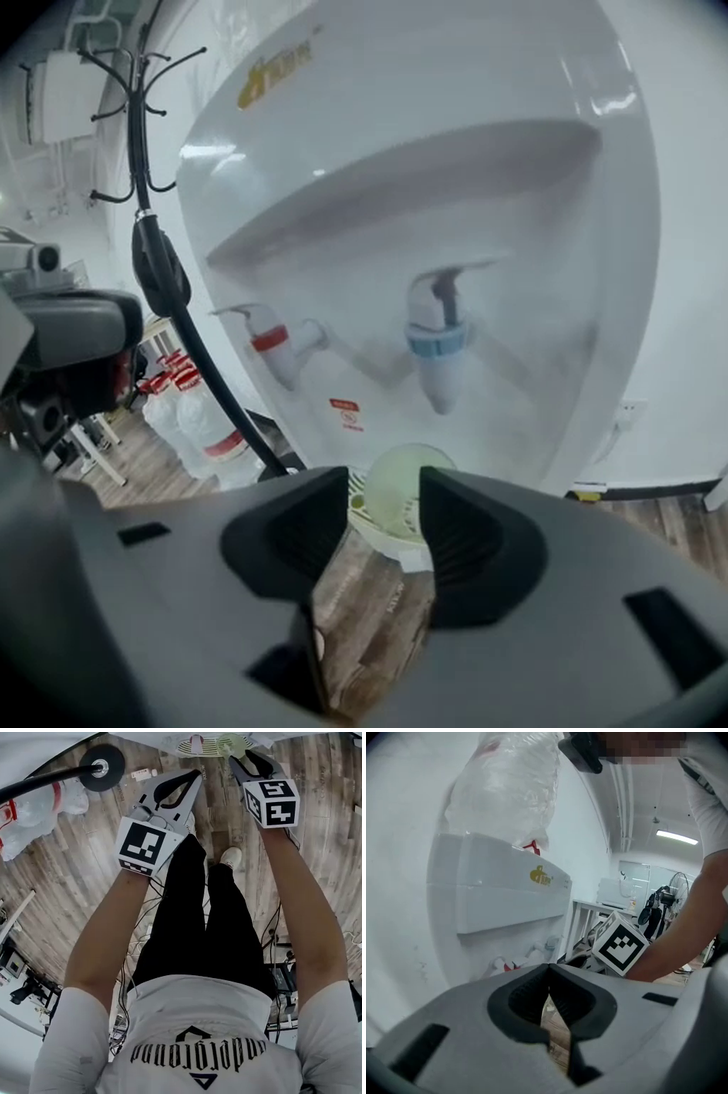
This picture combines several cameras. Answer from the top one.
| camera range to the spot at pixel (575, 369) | 8.8 cm |
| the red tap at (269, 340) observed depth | 13.3 cm |
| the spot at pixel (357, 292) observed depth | 13.7 cm |
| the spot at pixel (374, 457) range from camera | 23.0 cm |
